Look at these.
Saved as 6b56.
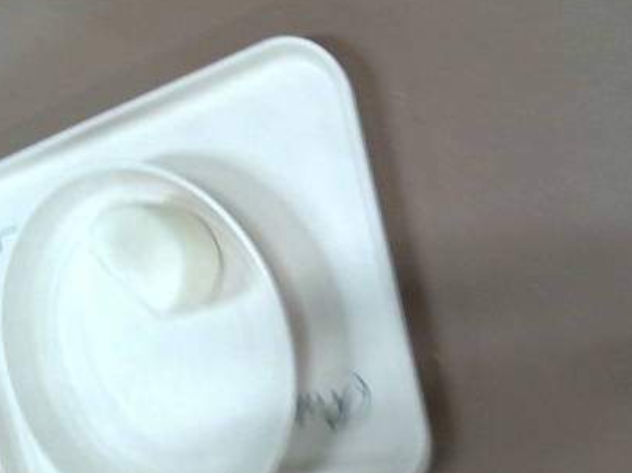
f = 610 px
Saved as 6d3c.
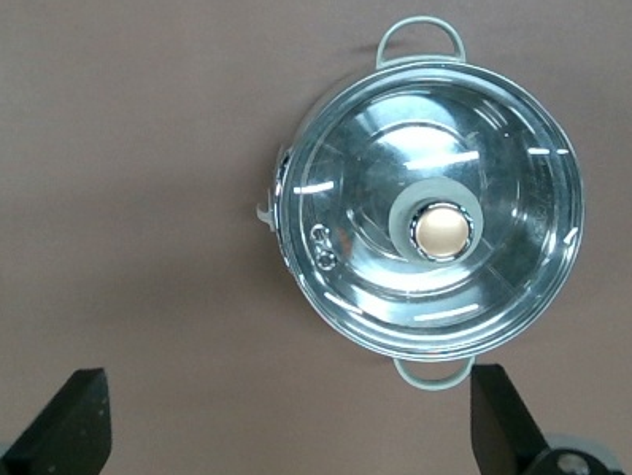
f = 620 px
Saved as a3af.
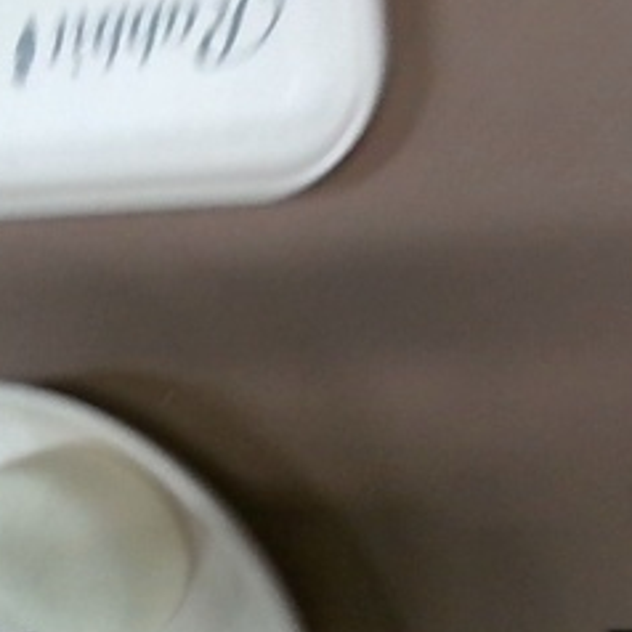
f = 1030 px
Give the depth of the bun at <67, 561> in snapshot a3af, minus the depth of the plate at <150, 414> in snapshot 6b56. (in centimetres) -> -6.4 centimetres
